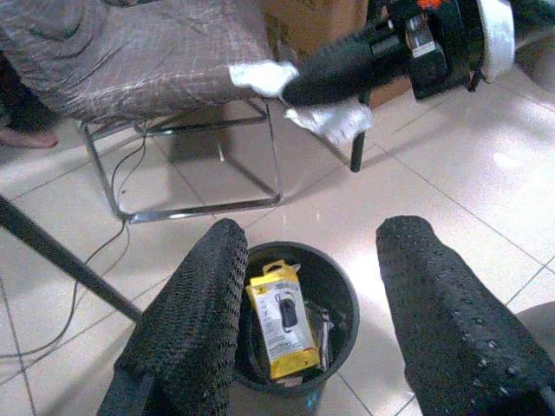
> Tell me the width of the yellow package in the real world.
roughly 8.5 centimeters
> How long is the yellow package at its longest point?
roughly 20.4 centimeters
